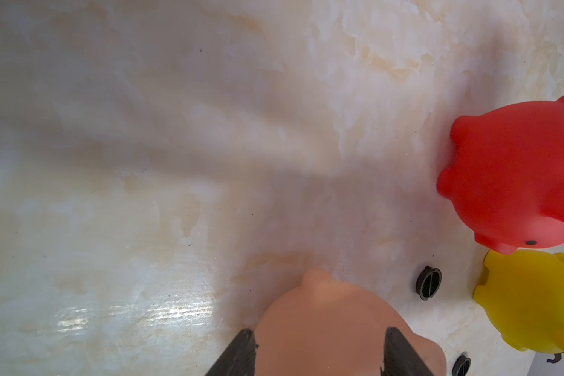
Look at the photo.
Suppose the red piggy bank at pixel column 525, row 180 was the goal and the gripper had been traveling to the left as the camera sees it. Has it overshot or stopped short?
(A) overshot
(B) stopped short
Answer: A
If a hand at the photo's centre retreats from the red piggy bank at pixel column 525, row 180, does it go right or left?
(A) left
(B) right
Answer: A
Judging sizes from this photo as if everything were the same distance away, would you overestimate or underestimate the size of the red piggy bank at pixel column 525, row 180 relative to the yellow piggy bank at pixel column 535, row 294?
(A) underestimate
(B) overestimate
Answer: B
